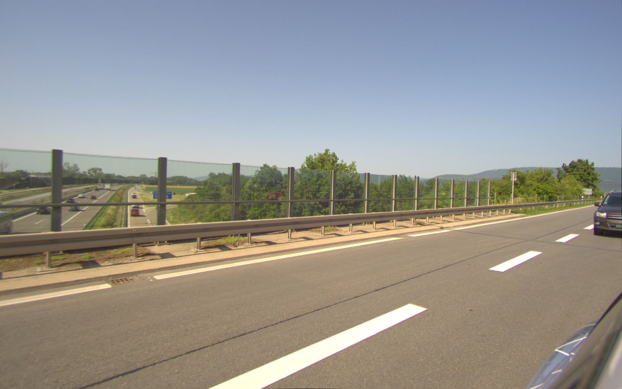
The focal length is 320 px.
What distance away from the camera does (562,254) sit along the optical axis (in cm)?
784

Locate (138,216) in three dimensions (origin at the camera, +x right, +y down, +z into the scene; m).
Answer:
(-3.91, 0.57, 7.48)

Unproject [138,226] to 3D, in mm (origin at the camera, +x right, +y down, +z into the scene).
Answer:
(-3219, 657, 6143)

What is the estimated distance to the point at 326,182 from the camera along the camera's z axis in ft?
116

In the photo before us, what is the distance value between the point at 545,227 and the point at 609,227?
2.49 m

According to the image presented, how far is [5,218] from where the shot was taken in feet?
19.8

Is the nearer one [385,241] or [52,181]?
[52,181]

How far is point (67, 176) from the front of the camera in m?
6.58

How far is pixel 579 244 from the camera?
927 centimetres

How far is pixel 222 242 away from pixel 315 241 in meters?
2.52

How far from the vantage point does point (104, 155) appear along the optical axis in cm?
700

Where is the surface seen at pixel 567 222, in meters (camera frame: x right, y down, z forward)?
(13.30, 1.56, 16.40)

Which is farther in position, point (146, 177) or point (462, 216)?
point (462, 216)

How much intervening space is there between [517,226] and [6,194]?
56.3 ft

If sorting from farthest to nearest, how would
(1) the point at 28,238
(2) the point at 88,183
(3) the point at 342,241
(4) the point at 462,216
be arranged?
(4) the point at 462,216, (3) the point at 342,241, (2) the point at 88,183, (1) the point at 28,238

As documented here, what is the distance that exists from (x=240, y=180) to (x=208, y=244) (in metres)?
2.13

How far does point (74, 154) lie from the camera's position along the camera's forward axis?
6.61 meters

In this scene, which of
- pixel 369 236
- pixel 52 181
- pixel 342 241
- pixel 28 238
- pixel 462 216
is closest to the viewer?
pixel 28 238

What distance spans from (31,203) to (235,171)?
4421 mm

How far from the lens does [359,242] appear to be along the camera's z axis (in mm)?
9166

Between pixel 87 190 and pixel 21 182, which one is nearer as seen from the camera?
pixel 21 182

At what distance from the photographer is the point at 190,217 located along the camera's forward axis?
8283 millimetres

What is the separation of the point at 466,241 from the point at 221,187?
7.36 meters
